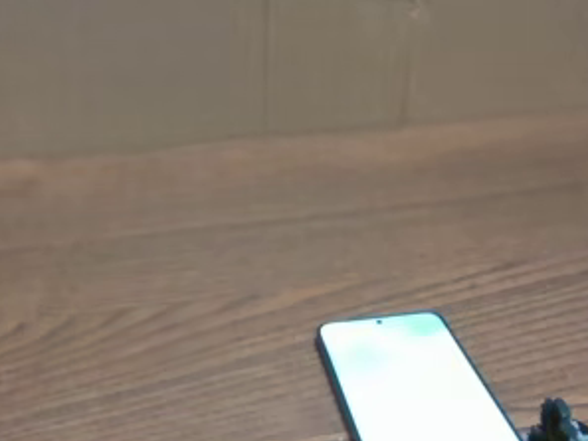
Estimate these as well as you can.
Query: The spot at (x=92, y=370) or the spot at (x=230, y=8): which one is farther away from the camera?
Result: The spot at (x=230, y=8).
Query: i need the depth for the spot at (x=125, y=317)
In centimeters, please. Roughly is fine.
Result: Approx. 39 cm.
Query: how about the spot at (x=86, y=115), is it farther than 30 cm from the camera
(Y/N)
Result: Y.
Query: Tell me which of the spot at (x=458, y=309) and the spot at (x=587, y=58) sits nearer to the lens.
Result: The spot at (x=458, y=309).
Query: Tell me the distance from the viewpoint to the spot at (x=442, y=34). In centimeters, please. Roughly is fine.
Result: Approx. 65 cm.
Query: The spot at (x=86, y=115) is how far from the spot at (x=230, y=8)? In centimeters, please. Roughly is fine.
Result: Approx. 17 cm.
